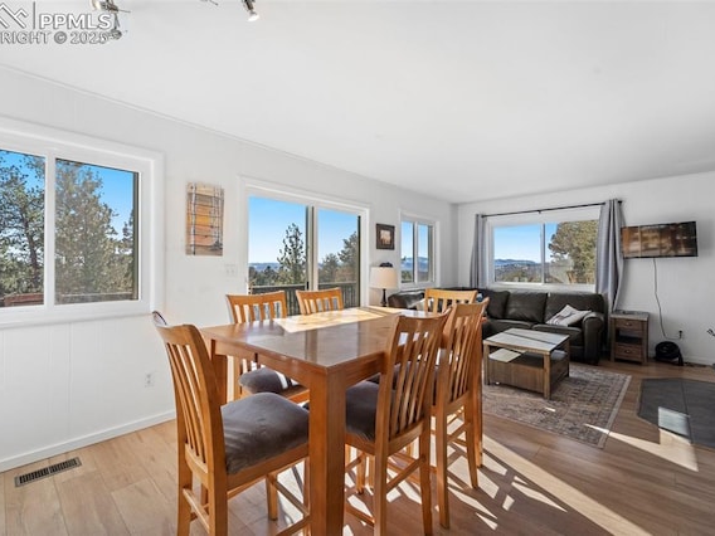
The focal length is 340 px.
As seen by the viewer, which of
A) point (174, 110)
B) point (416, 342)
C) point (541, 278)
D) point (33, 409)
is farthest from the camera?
point (541, 278)

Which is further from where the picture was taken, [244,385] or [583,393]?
[583,393]

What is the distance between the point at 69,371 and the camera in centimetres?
234

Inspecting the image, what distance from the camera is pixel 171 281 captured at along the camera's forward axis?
281 cm

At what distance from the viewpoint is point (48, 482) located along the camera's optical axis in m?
1.98

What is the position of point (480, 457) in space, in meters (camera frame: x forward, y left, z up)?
(2.17, -0.78, -1.20)

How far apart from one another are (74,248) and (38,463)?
4.64ft

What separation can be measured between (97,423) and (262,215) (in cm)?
219

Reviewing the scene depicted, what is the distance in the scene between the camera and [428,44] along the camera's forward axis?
1.86 m

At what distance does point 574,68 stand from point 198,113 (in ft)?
8.70

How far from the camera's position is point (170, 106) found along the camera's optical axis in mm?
2580

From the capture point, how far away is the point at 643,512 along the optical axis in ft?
5.72

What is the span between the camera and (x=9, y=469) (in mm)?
2099

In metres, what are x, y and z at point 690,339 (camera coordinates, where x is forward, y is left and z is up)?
(4.46, -4.32, -0.92)

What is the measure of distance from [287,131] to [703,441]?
13.1 ft

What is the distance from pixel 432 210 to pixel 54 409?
5.37m

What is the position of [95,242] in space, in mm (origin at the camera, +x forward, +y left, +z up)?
(2537, 1952, 192)

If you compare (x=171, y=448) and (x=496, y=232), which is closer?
(x=171, y=448)

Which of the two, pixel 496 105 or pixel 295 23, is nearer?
pixel 295 23

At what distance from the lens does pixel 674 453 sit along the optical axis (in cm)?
228

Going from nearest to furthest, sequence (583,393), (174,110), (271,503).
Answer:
(271,503) < (174,110) < (583,393)

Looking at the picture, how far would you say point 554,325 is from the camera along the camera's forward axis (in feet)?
15.0

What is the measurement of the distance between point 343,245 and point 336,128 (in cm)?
176
